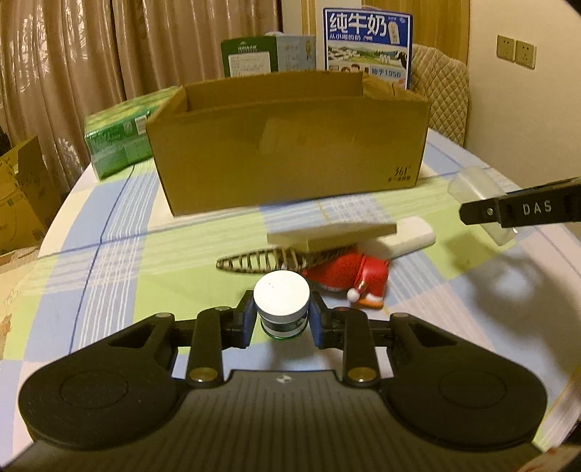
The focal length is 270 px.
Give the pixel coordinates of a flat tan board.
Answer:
(332, 232)

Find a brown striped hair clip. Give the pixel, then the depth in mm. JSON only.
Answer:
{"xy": [261, 260], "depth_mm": 204}

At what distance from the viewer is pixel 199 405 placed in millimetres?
49

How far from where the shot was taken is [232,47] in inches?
17.59

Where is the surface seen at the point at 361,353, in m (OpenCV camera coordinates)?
(0.023, 0.036, 0.071)

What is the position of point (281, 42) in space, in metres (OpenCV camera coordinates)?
(-0.004, -0.363, 0.433)

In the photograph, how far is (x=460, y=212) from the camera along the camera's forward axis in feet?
0.64

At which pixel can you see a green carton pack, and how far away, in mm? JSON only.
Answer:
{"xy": [116, 143], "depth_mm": 410}

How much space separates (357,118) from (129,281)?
30.1 cm

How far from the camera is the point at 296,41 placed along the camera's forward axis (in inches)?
19.43

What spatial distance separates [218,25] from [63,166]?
1.23 meters

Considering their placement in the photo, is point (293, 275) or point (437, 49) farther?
point (437, 49)

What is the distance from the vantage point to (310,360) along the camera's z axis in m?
0.18

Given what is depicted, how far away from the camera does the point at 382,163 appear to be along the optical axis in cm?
32.0

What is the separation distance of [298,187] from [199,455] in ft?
1.01

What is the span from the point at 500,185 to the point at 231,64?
1.852 feet

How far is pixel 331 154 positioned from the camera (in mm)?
301

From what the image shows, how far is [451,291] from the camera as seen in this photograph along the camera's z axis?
21.6cm

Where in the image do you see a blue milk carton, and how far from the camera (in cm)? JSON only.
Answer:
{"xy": [367, 47], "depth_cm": 53.8}

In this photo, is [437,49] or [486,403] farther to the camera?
[437,49]

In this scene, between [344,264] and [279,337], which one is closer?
[279,337]

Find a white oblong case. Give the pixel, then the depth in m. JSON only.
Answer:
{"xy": [410, 236], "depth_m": 0.255}

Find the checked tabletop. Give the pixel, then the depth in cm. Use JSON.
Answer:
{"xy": [109, 261], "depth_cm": 27.0}
